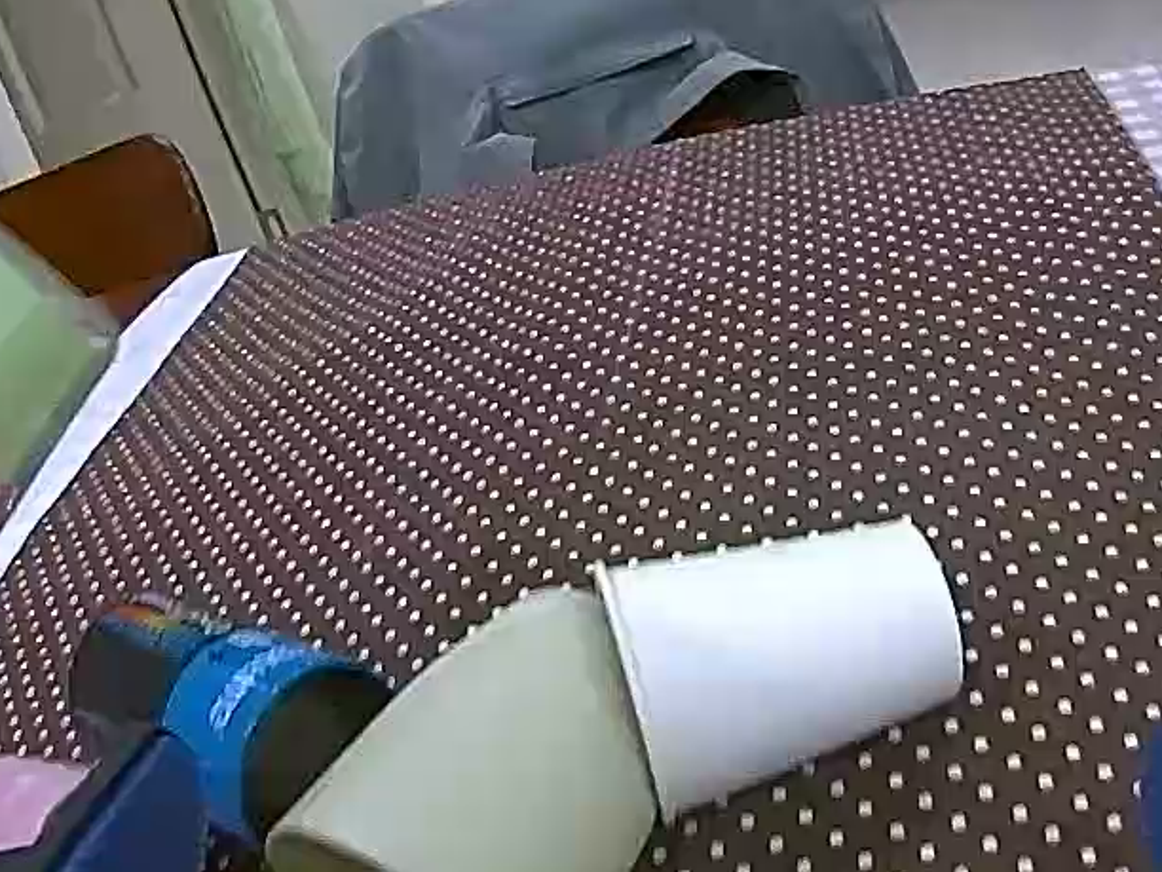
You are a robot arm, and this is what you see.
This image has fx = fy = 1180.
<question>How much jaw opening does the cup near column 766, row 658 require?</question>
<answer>~5.7 centimeters</answer>
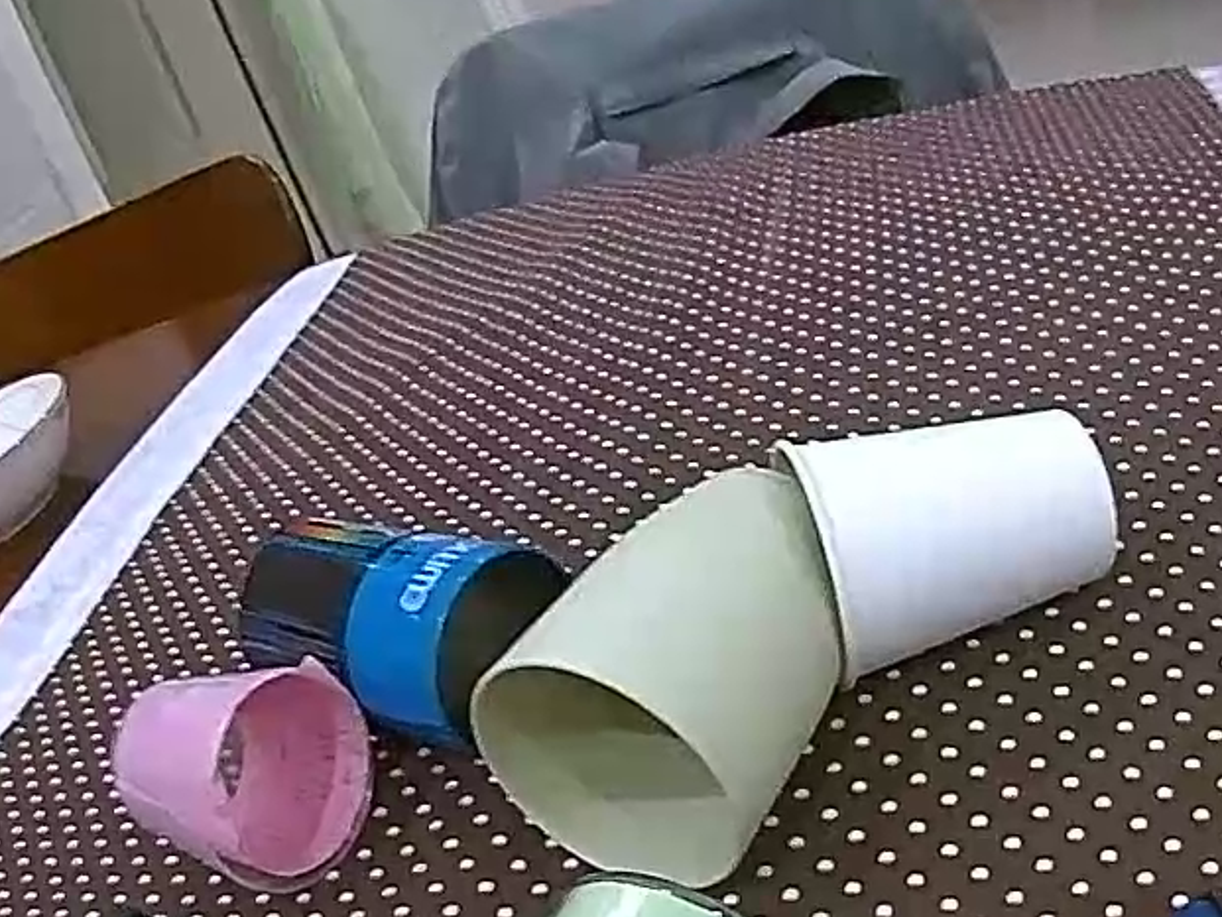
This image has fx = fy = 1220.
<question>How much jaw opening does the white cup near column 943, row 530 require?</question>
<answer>~5.7 centimeters</answer>
